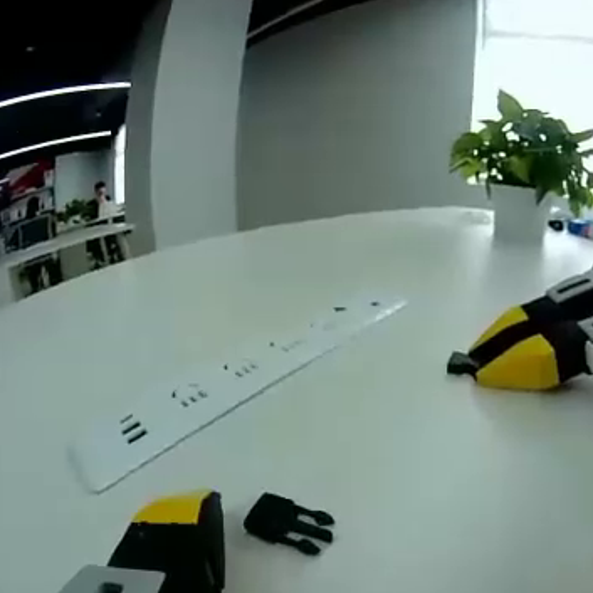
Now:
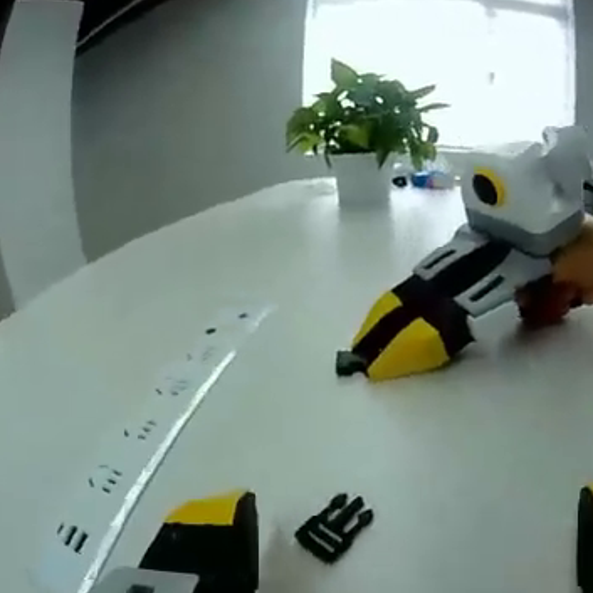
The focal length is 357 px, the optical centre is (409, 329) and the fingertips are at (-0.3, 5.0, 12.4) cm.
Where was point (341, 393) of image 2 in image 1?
[446, 392]
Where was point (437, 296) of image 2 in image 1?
[563, 318]
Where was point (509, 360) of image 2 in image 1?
out of view
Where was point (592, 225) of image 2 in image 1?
out of view
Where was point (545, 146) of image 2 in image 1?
out of view
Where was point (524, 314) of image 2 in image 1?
out of view
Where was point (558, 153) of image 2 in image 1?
out of view
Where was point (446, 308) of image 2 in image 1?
[568, 331]
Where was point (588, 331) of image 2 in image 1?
out of view
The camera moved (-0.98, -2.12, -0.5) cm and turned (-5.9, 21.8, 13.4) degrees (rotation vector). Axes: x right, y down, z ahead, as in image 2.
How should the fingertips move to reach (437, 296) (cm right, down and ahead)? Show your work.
In image 1: (563, 318)
Lens distortion: too large to triangulate
Depth: about 23.0 cm
Right of the camera = (x - centre x) * depth / focal length = (437 - 409) * 23.0 / 357 = 1.8 cm
Down from the camera = (y - centre y) * depth / focal length = (296 - 329) * 23.0 / 357 = -2.1 cm
From the fingertips = (right, down, depth) - fingertips = (1.8, -2.1, 23.0) - (-0.3, 5.0, 12.4) = (2.1, -7.1, 10.6) cm
Between the fingers? no
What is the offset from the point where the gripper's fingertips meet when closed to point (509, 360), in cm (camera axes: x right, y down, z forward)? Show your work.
In image 1: out of view, so can't triangulate
Depth: about 24.7 cm
Right of the camera: about 7.2 cm
Down from the camera: about 2.2 cm
From the fingertips = (right, down, depth) - fingertips = (7.2, 2.2, 24.7) - (-0.3, 5.0, 12.4) = (7.5, -2.8, 12.3) cm
Between the fingers? no
